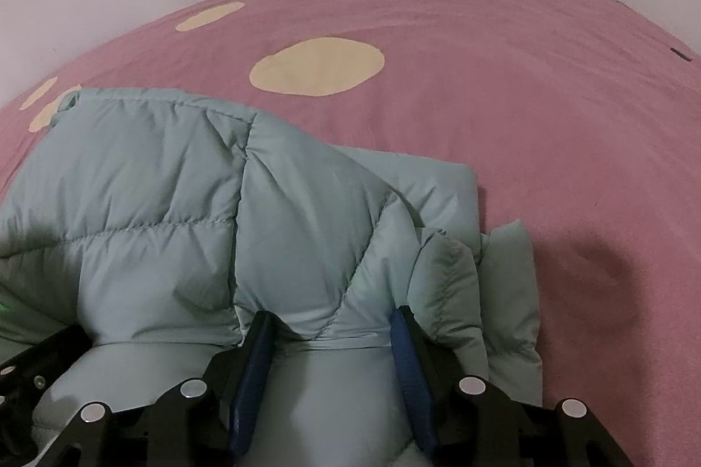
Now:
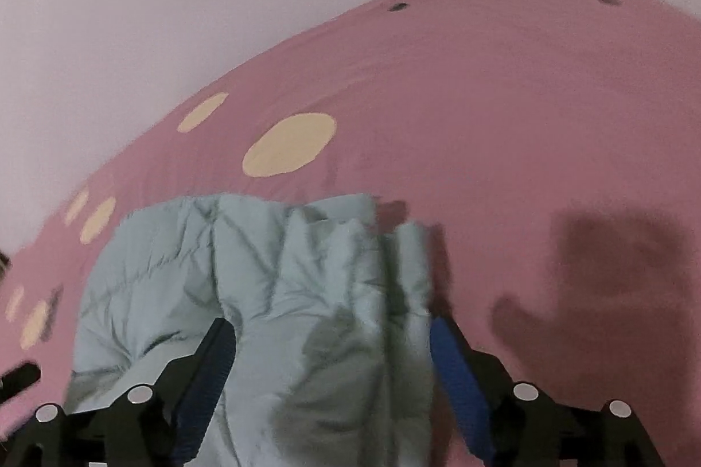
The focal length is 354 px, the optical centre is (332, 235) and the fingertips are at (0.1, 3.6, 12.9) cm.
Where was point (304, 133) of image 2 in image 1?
[339, 59]
